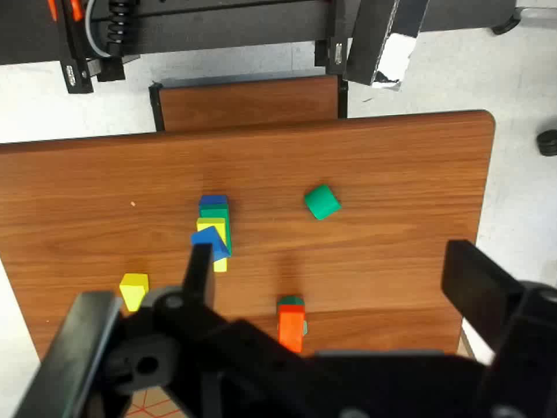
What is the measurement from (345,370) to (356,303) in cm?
49.0

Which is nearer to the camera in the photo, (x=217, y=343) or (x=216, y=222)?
(x=217, y=343)

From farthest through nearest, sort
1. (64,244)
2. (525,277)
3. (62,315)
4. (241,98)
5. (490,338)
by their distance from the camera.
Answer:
(525,277), (241,98), (62,315), (64,244), (490,338)

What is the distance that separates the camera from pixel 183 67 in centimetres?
116.0

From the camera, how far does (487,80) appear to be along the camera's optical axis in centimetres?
116.3

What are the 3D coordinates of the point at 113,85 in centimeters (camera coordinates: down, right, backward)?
(-34.9, -46.7, -118.7)

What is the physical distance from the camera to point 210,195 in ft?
1.640

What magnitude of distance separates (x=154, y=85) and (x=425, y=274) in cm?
93.5

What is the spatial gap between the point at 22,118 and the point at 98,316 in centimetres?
137.8

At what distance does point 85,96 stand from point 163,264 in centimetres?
87.2

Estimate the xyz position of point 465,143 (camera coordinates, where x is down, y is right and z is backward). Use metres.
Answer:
(-0.072, 0.203, -0.473)

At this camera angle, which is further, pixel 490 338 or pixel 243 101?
pixel 243 101

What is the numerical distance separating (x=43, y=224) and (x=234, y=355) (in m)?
0.519

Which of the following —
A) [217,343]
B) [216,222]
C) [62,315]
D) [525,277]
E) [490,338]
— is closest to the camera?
[217,343]

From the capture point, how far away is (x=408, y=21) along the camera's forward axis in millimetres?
420

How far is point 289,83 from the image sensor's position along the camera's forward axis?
1.113 meters

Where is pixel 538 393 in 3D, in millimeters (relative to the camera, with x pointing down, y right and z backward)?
(31, 44, -74)

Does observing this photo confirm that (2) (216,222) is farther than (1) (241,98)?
No

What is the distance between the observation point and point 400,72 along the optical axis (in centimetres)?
44.4

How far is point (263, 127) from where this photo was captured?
0.480 meters

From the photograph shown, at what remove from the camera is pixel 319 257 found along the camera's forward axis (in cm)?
53.5

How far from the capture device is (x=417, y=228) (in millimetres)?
517

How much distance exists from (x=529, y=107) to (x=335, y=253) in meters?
0.963
